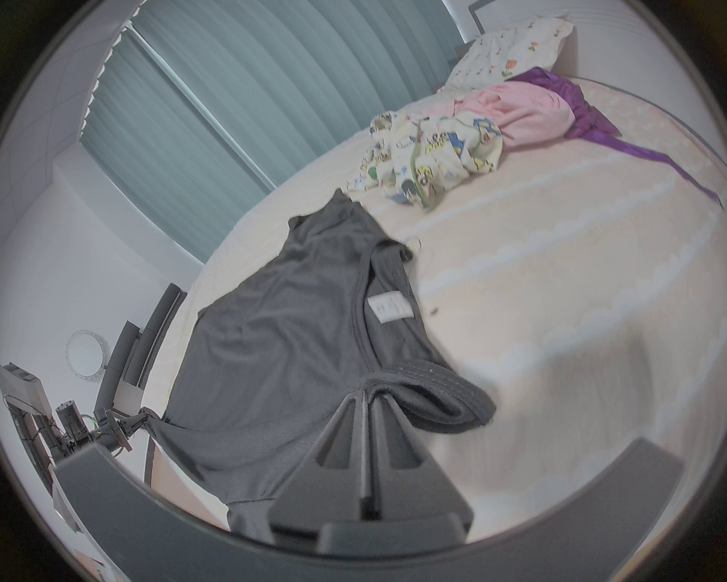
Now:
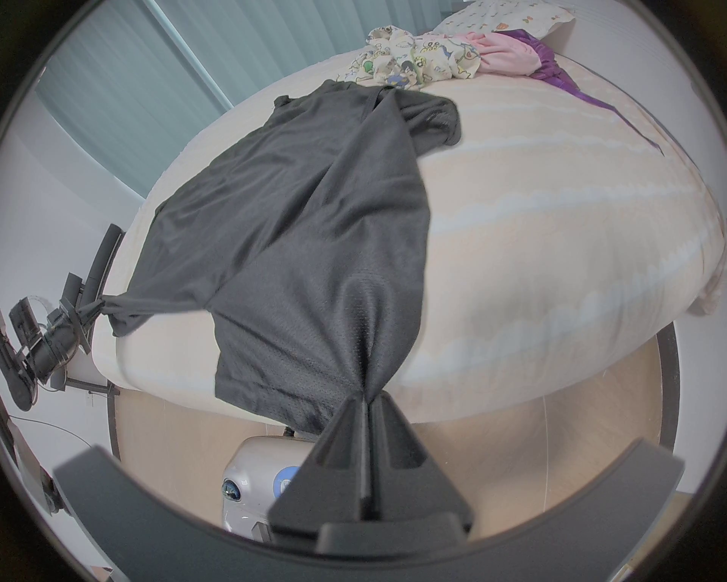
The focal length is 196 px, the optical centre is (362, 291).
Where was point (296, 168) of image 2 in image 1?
[290, 361]
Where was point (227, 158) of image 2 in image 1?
[249, 289]
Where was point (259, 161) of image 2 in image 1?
[266, 322]
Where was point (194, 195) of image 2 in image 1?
[223, 324]
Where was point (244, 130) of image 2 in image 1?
[269, 243]
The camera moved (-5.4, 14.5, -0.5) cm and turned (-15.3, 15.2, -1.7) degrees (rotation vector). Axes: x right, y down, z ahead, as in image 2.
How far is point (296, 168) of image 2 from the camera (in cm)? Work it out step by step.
In image 1: (290, 361)
Lens distortion: too large to triangulate
Estimated depth ≈ 17.5 cm
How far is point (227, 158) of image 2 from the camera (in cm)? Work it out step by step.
In image 1: (249, 289)
Lens distortion: too large to triangulate
Estimated depth ≈ 26.6 cm
